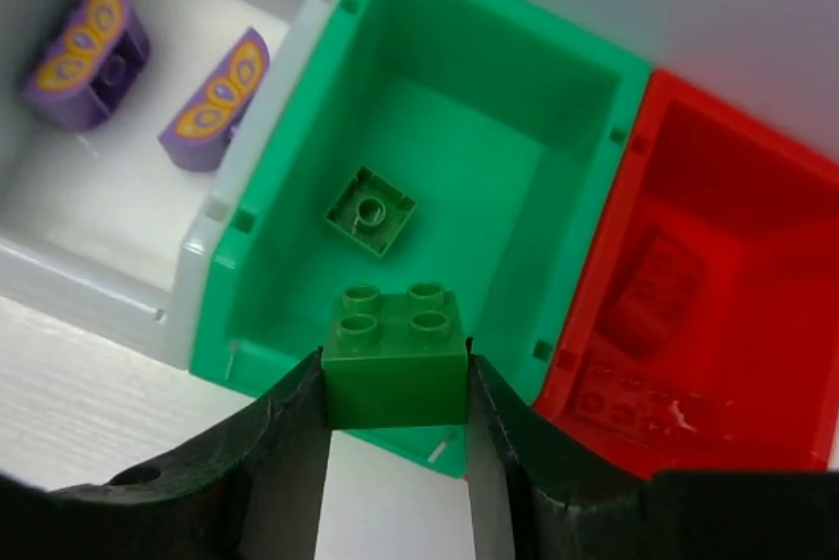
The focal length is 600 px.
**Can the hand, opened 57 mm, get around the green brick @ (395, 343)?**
yes

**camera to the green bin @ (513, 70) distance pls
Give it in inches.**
From the viewpoint of this photo, the green bin @ (513, 70) is 10.1 in away.

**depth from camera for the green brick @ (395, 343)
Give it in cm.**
The z-distance from the camera to the green brick @ (395, 343) is 13.4 cm.

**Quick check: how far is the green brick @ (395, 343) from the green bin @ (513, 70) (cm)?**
The distance separating the green brick @ (395, 343) and the green bin @ (513, 70) is roughly 16.9 cm.

